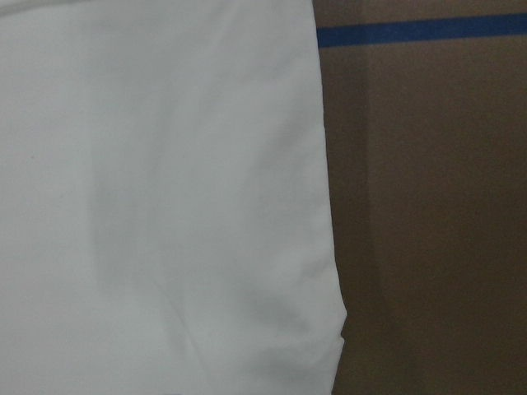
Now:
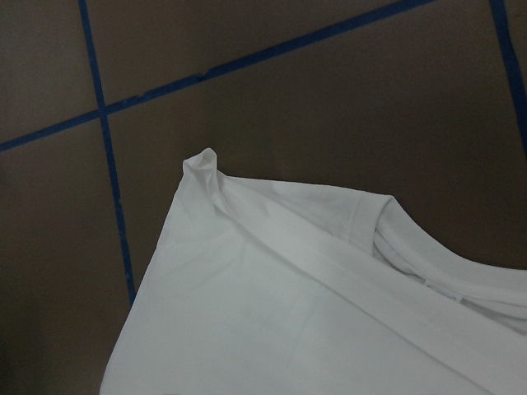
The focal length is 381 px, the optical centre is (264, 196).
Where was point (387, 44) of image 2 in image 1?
[481, 81]
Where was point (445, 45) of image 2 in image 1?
out of view
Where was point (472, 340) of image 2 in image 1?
out of view
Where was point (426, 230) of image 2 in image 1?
out of view
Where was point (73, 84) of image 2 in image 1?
out of view
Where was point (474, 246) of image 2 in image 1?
out of view
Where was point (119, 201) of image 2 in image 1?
out of view
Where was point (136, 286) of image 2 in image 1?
out of view
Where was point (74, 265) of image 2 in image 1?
out of view
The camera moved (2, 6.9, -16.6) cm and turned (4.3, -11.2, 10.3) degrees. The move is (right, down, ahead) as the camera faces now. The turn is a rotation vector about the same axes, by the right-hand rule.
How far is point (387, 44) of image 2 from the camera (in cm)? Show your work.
Same point in image 1: (481, 81)
Lens distortion: small
With the camera's turn undone = (481, 81) rotated by (-4.3, 11.2, -10.3) degrees = (560, 50)
Disparity in x = 560 - 387 = 173 px
Pixels from centre = 560 - 264 = 296 px
Depth = (focal length × move right - pixels from centre × move ahead) / disparity = (381 × 2 - 296 × (-16.6)) / 173 = (762 - (-4913.6)) / 173 = 5675.6 / 173 = 32.8 cm
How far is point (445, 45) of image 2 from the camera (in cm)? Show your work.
Same point in image 1: out of view, so can't triangulate
Depth by eye ≈ 31.3 cm
